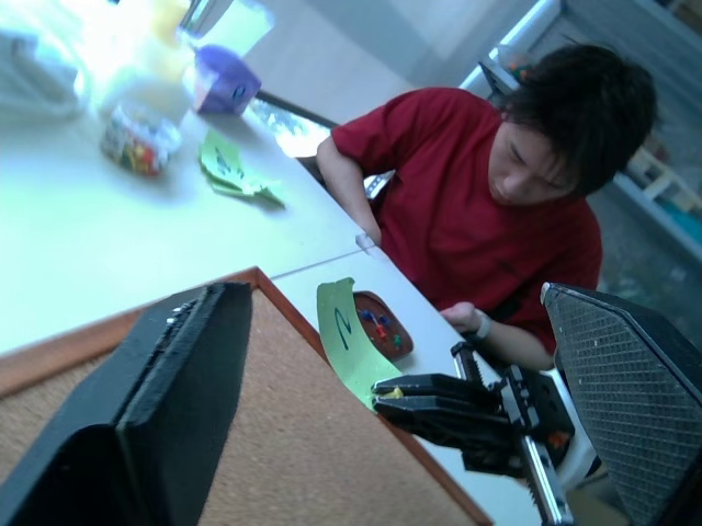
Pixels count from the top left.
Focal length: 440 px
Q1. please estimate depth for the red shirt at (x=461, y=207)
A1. It's roughly 82 cm from the lens.

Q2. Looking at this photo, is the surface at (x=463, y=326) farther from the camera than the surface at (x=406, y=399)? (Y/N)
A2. Y

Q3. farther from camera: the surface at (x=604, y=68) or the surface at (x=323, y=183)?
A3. Probably the surface at (x=323, y=183).

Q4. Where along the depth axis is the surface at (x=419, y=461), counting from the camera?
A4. 36 cm or so.

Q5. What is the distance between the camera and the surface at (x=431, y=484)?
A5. Approximately 35 cm.

